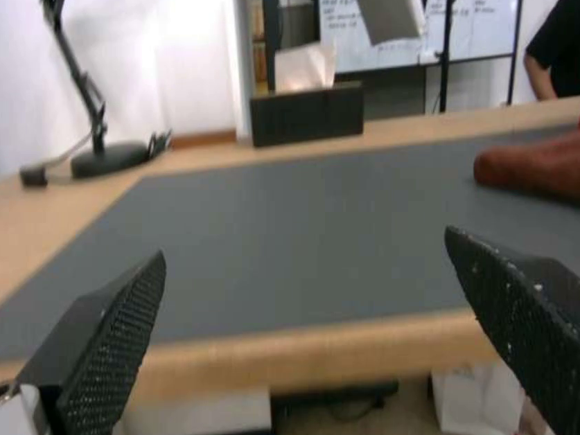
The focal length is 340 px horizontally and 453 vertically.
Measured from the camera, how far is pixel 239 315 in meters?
0.23

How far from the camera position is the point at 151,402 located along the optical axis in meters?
0.20

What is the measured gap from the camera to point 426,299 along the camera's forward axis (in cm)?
23.4

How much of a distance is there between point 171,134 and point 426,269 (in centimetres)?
69.6

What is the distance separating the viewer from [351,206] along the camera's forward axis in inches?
14.69

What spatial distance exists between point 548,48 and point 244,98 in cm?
170.3

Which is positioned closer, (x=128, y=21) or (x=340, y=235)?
(x=340, y=235)

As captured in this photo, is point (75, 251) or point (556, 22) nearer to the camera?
point (75, 251)

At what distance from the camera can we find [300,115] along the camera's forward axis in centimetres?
68.4

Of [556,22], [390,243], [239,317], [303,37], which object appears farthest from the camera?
[303,37]

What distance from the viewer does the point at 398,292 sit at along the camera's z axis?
0.24 m

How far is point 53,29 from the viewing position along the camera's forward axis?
0.72 meters

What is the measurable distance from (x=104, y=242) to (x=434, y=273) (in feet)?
1.00

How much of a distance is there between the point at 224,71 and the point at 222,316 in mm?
650

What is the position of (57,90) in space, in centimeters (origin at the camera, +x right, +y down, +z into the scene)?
(-56.6, -23.3, 79.6)

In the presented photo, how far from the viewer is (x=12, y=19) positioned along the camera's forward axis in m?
0.75

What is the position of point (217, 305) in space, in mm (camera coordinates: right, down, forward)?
(-52, 47, 241)

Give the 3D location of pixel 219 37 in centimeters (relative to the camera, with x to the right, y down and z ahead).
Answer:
(-16.3, -31.1, 77.3)

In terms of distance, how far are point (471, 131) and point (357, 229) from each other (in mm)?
485

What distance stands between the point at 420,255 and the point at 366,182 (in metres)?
0.17

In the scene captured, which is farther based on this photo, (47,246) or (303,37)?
(303,37)

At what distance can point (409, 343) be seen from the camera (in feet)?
0.68

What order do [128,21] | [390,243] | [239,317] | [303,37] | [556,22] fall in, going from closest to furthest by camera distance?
[239,317]
[390,243]
[128,21]
[556,22]
[303,37]
